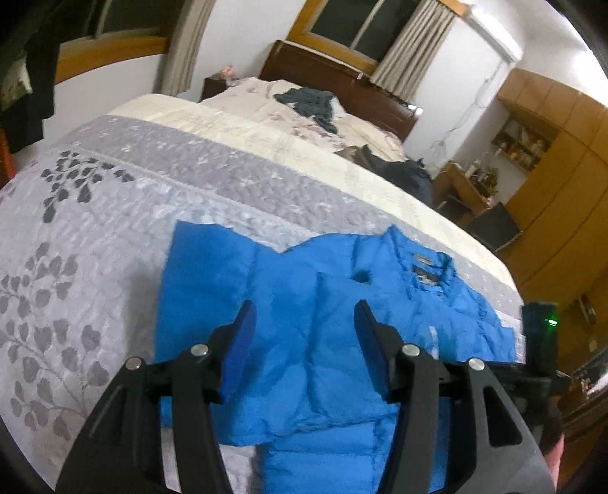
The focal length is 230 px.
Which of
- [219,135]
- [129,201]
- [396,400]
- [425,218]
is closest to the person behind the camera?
[396,400]

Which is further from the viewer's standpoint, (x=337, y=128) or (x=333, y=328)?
(x=337, y=128)

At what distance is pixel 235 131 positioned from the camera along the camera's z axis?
44.4 centimetres

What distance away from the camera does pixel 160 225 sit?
22.8cm

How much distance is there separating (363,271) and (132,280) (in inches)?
10.42

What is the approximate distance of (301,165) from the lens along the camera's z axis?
450mm

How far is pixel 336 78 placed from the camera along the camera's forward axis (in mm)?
2005

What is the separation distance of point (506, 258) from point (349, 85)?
229.8 cm

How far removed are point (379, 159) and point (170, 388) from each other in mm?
1131

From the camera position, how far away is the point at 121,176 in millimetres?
236

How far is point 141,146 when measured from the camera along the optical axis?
28.7 cm

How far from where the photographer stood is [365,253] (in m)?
0.306

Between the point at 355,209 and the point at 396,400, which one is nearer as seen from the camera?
the point at 396,400

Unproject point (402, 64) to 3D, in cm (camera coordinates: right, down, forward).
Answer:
(103.3, -197.0, 174.3)

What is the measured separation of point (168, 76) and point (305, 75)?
147.3 cm

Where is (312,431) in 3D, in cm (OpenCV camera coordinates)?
(0.6, 14.7, 14.6)

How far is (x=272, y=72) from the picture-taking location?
1996mm

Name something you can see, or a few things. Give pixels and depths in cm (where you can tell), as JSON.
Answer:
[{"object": "wooden desk", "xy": [463, 186], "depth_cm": 216.4}, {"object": "brown headboard", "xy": [334, 72], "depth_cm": 196.2}, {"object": "grey leaf-patterned bedspread", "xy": [113, 212], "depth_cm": 20.5}, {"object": "small blue puffer jacket", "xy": [288, 274]}]
